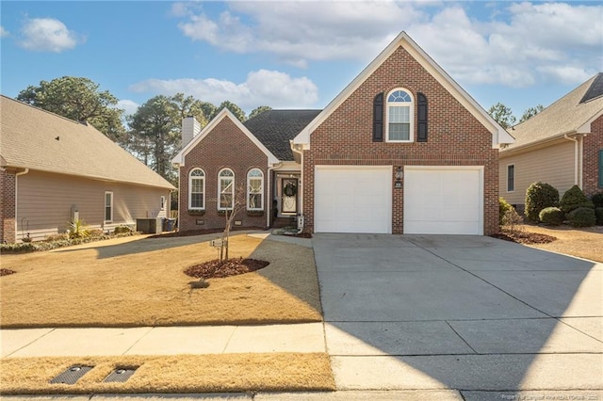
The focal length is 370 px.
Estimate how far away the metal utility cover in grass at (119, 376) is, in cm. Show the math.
Edges: (102, 381), (135, 368)
True span ≈ 36.4 cm
Apparent span = √((135 − 102)² + (381 − 368)²) = 35 px
Depth = focal length × true span / apparent span = 370 × 36.4 / 35 = 384.8 cm
